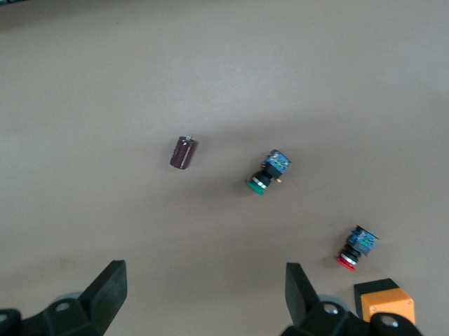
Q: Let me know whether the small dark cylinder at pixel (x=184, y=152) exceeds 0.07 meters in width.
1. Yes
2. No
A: 2. No
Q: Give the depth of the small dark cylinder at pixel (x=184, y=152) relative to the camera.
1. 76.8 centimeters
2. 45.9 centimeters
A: 2. 45.9 centimeters
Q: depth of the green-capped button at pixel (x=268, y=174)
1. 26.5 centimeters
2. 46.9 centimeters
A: 2. 46.9 centimeters
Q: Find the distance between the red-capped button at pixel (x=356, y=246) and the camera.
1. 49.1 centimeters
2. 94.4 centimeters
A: 1. 49.1 centimeters
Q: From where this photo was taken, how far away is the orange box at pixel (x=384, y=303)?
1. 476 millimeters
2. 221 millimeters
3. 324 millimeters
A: 1. 476 millimeters
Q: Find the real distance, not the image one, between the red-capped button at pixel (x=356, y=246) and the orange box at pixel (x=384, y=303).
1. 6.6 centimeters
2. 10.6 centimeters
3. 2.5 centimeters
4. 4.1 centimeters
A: 2. 10.6 centimeters
